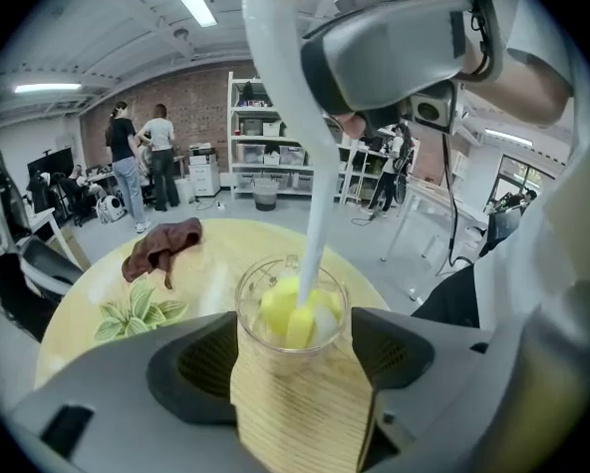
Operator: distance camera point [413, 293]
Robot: Somewhere near 101.6 centimetres.
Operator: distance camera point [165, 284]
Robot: Somewhere near 18.3 centimetres.
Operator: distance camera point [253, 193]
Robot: Somewhere near 202.1 centimetres.
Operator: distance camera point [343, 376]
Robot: Somewhere near 12.2 centimetres.
